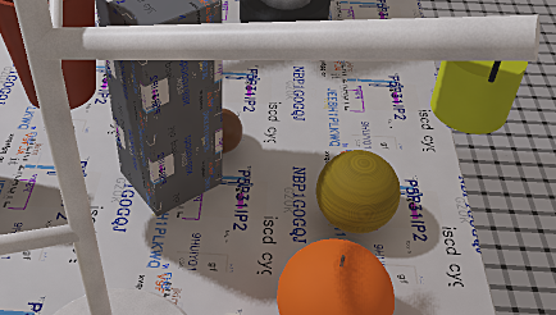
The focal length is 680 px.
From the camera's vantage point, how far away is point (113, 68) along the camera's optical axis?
0.513m

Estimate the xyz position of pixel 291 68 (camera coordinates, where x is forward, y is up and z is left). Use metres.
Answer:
(0.736, 0.097, -0.014)

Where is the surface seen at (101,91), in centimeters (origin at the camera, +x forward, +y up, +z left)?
(69.2, 6.8, 18.3)

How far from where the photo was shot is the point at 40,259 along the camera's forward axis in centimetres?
54.3

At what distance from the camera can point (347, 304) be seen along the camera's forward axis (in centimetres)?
45.1

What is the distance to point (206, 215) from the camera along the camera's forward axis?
585mm

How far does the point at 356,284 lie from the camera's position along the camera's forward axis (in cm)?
45.6

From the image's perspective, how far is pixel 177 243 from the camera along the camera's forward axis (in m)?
0.562

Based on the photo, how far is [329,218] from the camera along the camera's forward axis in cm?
55.6

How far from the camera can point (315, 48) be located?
8.59 inches
